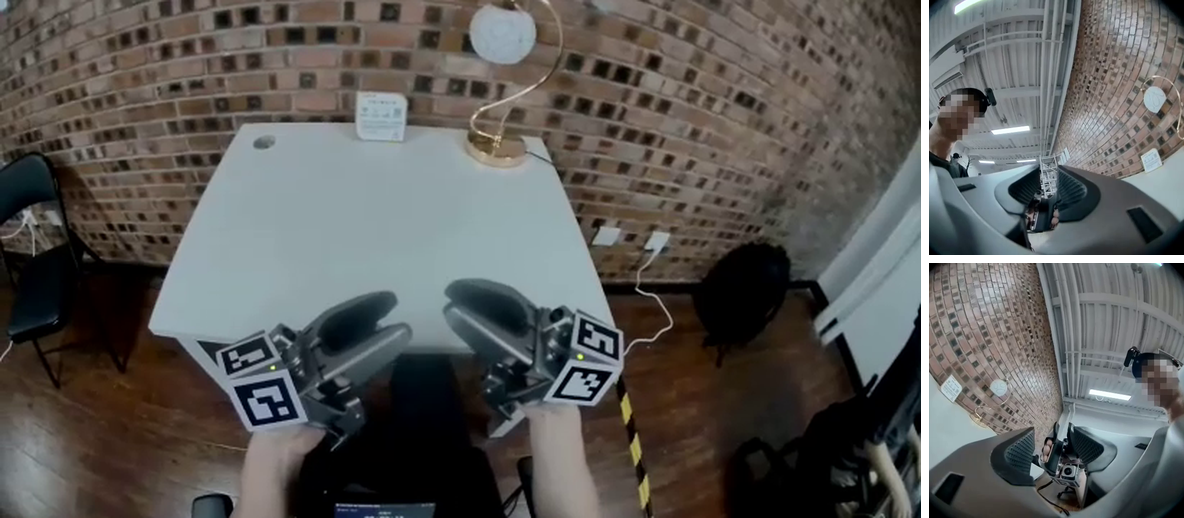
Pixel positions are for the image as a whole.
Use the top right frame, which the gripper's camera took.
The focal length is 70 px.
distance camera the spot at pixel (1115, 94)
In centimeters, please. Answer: ~55.2 cm.
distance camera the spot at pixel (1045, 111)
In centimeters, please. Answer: ~200.9 cm.
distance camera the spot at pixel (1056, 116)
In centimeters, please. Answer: ~260.6 cm.
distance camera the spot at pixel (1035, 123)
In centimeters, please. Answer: ~270.1 cm.
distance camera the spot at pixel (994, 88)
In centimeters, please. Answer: ~142.3 cm.
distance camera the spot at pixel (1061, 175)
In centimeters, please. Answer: ~9.3 cm.
